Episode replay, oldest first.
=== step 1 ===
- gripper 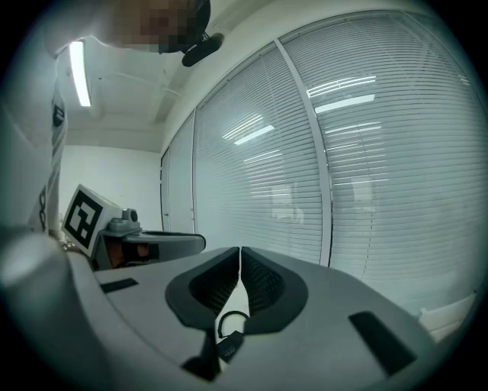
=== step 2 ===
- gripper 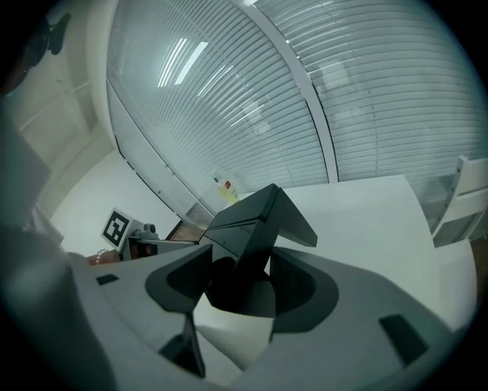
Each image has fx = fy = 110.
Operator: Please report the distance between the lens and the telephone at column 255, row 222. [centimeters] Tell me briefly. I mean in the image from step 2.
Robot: Looks like 10.3 cm.
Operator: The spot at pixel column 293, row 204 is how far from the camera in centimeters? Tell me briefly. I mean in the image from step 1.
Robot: About 48.8 cm.
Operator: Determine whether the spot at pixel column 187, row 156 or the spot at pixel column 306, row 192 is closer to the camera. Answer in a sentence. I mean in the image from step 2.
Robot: The spot at pixel column 306, row 192 is nearer the lens.
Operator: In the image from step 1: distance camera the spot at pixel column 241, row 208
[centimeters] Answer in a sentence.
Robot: It's roughly 68.7 cm from the lens.
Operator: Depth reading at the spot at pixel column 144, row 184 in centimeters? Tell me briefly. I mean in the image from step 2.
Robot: 226.0 cm, roughly.
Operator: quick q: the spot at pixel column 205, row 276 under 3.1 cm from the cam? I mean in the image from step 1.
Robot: no
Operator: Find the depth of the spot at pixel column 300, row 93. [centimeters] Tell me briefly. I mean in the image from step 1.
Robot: 42.7 cm or so.
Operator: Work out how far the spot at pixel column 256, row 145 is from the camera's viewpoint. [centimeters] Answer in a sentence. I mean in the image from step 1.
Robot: The camera is 61.4 cm from the spot at pixel column 256, row 145.
